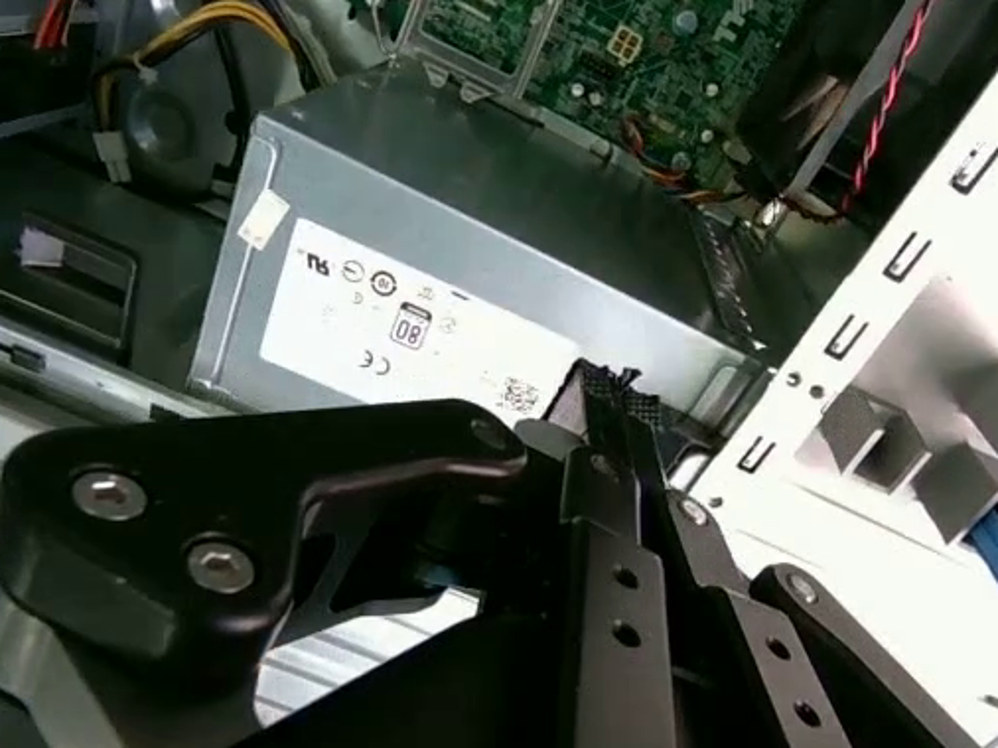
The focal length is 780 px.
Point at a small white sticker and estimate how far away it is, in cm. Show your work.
Position in the image: (263, 222)
Endpoints: (248, 243), (277, 196)
Size in the image = √((277 − 248)² + (243 − 196)²) = 55 px
Real size ≈ 1.4 cm
Distance from the camera = focal length × real size ÷ size in the image = 780 × 1.4 ÷ 55 = 19.9 cm
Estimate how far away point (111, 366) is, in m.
0.212
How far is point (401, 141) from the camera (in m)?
0.213
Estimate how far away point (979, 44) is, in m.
0.160
